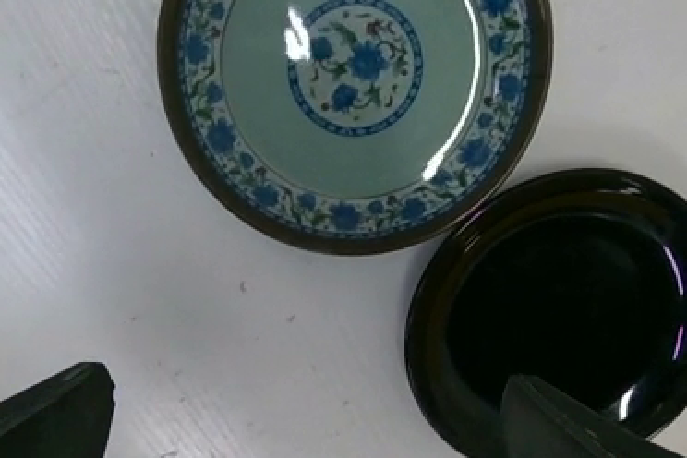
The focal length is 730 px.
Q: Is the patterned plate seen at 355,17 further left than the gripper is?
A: No
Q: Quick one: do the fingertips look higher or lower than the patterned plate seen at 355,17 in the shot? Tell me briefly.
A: The fingertips are lower in the shot.
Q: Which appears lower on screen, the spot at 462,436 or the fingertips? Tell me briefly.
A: The spot at 462,436 is lower in the picture.
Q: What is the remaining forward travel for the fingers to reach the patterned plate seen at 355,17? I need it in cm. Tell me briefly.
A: Still 18.0 centimeters.
